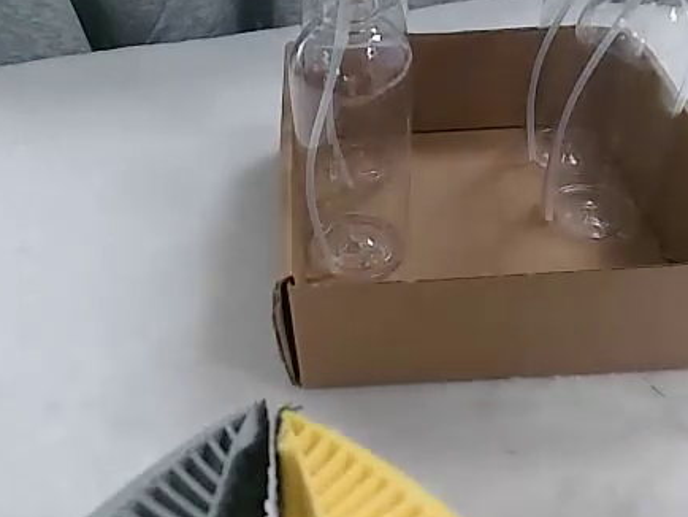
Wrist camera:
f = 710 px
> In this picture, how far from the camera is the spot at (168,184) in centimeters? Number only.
39.1
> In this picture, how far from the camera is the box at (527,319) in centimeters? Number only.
25.5
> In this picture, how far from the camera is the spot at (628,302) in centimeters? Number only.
25.2
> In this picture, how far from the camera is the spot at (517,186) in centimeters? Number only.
37.5
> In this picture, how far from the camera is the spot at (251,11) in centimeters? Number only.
53.6
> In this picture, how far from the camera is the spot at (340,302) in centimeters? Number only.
24.4
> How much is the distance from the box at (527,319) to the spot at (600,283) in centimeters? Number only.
2.7
